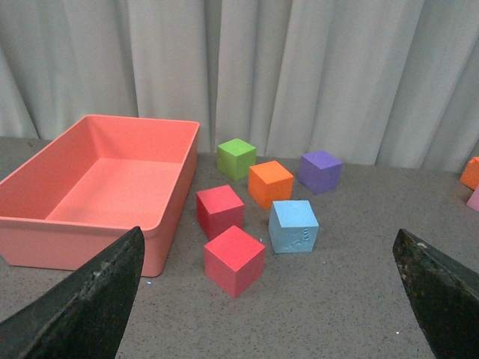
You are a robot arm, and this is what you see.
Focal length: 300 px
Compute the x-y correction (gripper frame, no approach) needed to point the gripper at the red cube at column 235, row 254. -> 15 millimeters left, 201 millimeters down.
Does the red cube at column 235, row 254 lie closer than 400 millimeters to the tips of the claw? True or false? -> True.
